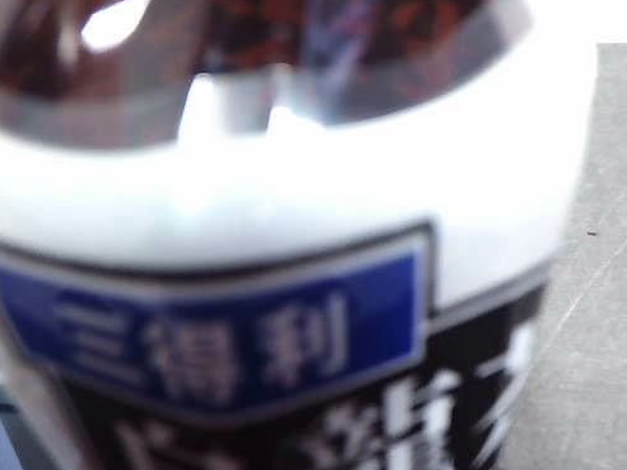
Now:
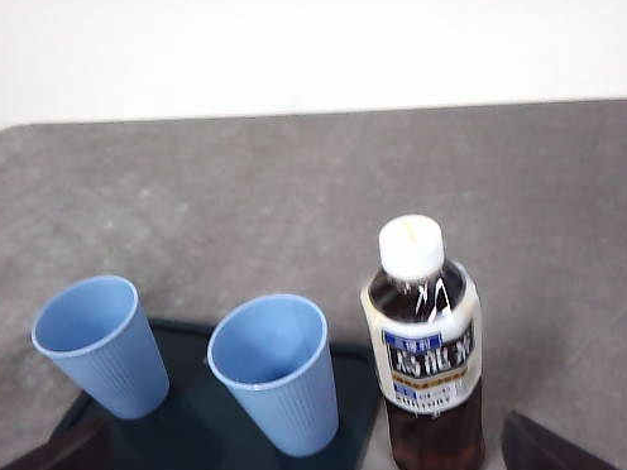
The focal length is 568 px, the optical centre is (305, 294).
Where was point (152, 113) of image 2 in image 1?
out of view
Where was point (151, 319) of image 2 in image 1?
out of view
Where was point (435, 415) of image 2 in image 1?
out of view
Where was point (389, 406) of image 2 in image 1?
out of view
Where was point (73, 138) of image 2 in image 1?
out of view
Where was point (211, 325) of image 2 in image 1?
out of view
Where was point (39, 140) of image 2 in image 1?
out of view
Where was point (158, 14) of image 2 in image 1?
out of view
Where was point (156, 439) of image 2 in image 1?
out of view
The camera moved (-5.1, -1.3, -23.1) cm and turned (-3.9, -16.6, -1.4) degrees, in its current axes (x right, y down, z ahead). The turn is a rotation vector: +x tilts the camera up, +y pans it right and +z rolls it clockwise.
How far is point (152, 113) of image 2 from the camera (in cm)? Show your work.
In image 1: out of view, so can't triangulate
Depth by eye ≈ 89.2 cm
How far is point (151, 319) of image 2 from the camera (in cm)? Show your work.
In image 1: out of view, so can't triangulate
Depth by eye ≈ 57.4 cm
